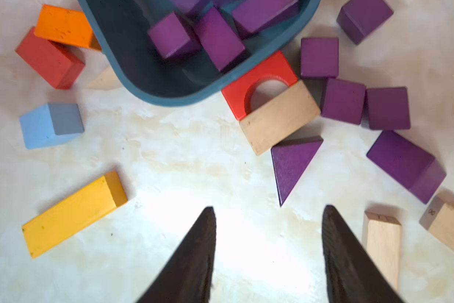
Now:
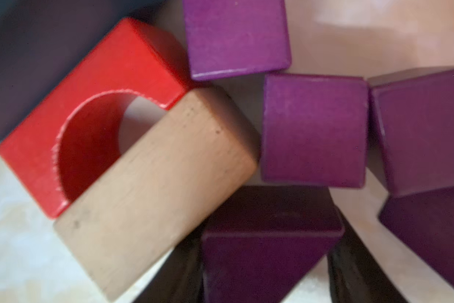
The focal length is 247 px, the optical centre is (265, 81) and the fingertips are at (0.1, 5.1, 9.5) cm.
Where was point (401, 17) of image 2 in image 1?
[386, 66]
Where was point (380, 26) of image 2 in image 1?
[376, 68]
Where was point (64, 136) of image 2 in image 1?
[248, 90]
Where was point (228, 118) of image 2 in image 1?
[312, 92]
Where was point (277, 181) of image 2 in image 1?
[327, 118]
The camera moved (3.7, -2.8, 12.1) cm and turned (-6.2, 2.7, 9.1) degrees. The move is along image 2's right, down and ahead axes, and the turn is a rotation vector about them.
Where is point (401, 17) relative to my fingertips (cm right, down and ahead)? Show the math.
Match in image 1: (386, 66)
Lens distortion: small
With the camera's turn undone = (386, 66) rotated by (6.2, -2.7, -9.1) degrees = (368, 22)
Shift in x = 368 - 401 = -33 px
Pixels from centre = 368 - 265 = 103 px
Depth = (focal length · move right - pixels from centre · move ahead) / shift = (247 · 3.7 - 103 · 12.1) / (-33) = (913.9 - 1246.3) / (-33) = -332.4 / (-33) = 10.1 cm
Right of the camera ≈ 5.5 cm
Down from the camera ≈ -2.4 cm
Offset = (right, down, depth) - fingertips = (5.5, -2.4, 10.1) - (0.1, 5.1, 9.5) = (5.4, -7.5, 0.6) cm
Would closing now pinch that exact spot? no
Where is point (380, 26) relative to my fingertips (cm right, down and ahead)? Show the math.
Match in image 1: (376, 68)
Lens distortion: small
With the camera's turn undone = (376, 68) rotated by (6.2, -2.7, -9.1) degrees = (358, 25)
Shift in x = 358 - 380 = -22 px
Pixels from centre = 358 - 265 = 93 px
Depth = (focal length · move right - pixels from centre · move ahead) / shift = (247 · 3.7 - 93 · 12.1) / (-22) = (913.9 - 1125.3) / (-22) = -211.4 / (-22) = 9.6 cm
Right of the camera ≈ 4.5 cm
Down from the camera ≈ -2.0 cm
Offset = (right, down, depth) - fingertips = (4.5, -2.0, 9.6) - (0.1, 5.1, 9.5) = (4.4, -7.1, 0.1) cm
Would closing now pinch that exact spot? no
